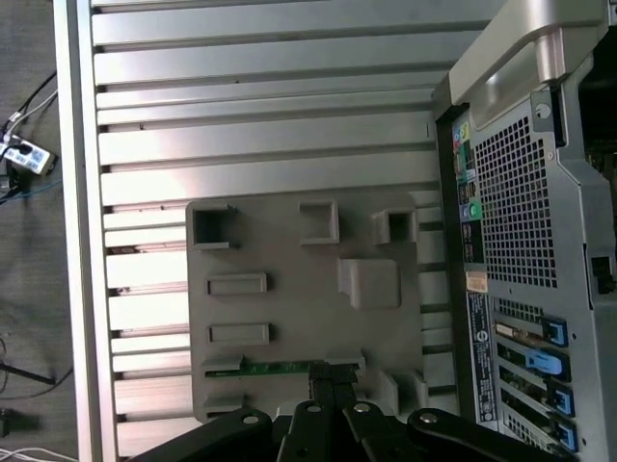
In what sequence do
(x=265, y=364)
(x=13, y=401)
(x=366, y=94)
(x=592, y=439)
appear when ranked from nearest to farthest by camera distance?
1. (x=592, y=439)
2. (x=265, y=364)
3. (x=366, y=94)
4. (x=13, y=401)

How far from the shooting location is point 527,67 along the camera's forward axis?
0.241 metres

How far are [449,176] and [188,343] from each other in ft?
0.957

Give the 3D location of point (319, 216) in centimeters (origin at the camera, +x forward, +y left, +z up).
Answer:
(36.0, -1.2, 1.9)

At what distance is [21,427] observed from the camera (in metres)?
1.151

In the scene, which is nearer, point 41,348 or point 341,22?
point 341,22

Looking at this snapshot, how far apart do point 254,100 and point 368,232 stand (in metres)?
0.170

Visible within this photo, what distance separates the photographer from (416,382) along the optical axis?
333 millimetres

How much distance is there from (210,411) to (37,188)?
1.172 meters

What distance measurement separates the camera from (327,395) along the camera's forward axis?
5.14 inches

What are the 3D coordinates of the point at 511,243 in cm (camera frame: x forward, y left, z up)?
(27.6, -14.9, -0.5)

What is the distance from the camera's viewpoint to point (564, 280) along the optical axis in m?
0.220

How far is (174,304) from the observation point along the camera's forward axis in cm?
36.3

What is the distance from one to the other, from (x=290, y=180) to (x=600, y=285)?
254 millimetres

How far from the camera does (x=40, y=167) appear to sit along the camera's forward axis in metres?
1.157

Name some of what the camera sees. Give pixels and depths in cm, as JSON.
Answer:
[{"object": "grey holder", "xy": [290, 308], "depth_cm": 35.8}, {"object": "case", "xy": [521, 192], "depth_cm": 25.9}]

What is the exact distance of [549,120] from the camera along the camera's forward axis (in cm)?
22.0

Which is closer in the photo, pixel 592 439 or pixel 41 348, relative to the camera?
pixel 592 439
